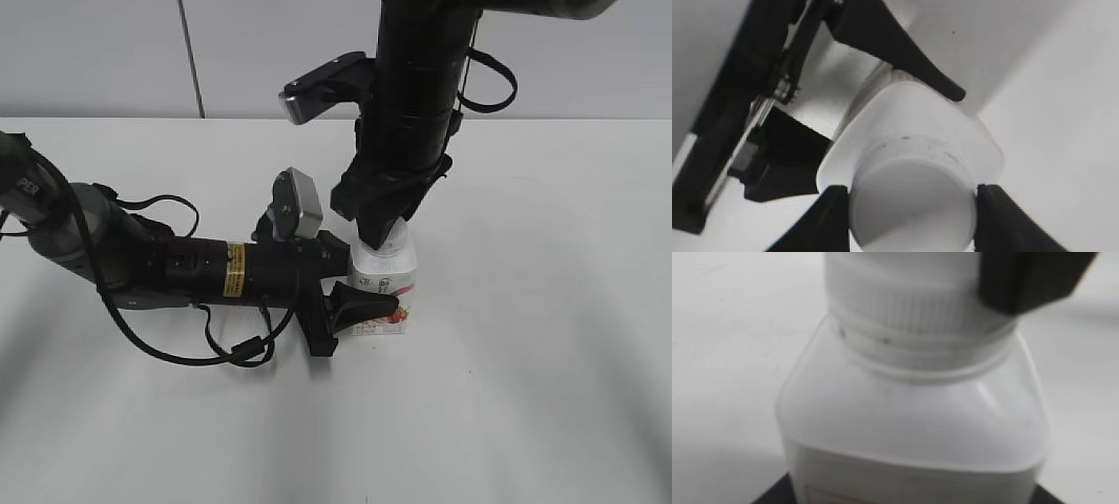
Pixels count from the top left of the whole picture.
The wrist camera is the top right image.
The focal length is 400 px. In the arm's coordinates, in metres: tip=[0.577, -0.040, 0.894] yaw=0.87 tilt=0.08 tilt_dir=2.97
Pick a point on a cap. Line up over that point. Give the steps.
Cap: at (911, 223)
Where the gripper would land: (914, 215)
Gap right in the image ≈ -0.001 m
Gap up in the image ≈ 0.002 m
Image right, in the arm's axes = (cos(yaw), sin(yaw)) = (cos(0.87), sin(0.87)) = (0.645, 0.764)
Image up, in the arm's axes = (-sin(yaw), cos(yaw)) = (-0.764, 0.645)
Move = gap right × image right + gap up × image up = -0.001 × (0.645, 0.764) + 0.002 × (-0.764, 0.645) = (-0.002, 0.001) m
Goal = tip + move = (0.577, -0.040) + (-0.002, 0.001) = (0.575, -0.039) m
Length of the move = √((-0.002)² + 0.001²) = 0.002 m
Lined up before the move (within 0.02 m)? 0.002 < 0.02, so yes
